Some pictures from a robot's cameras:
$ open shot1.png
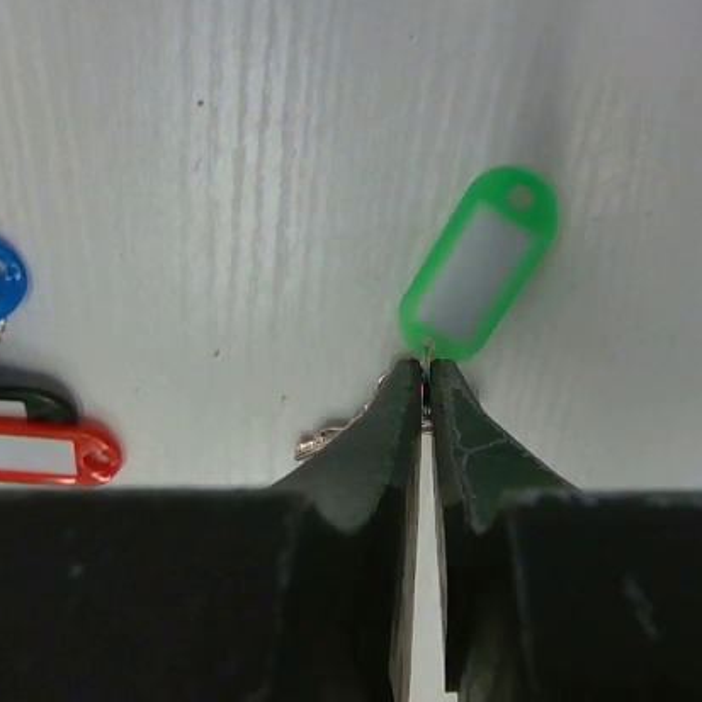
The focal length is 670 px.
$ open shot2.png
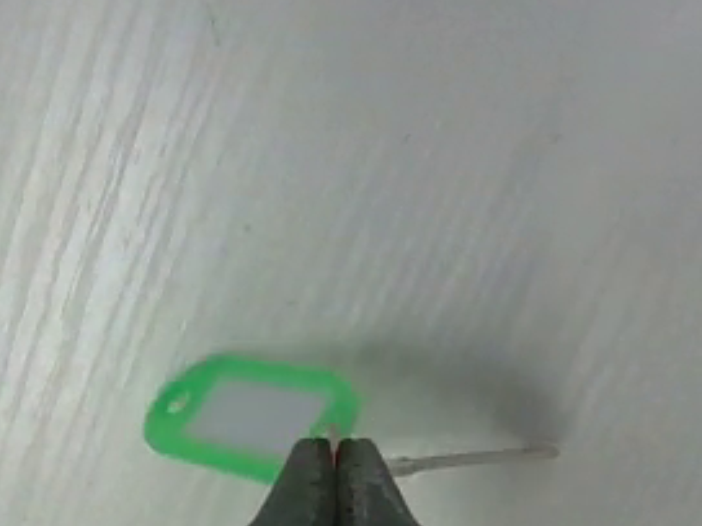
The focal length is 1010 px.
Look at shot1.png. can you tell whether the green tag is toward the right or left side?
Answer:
Right.
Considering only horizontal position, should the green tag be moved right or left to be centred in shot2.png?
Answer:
Right.
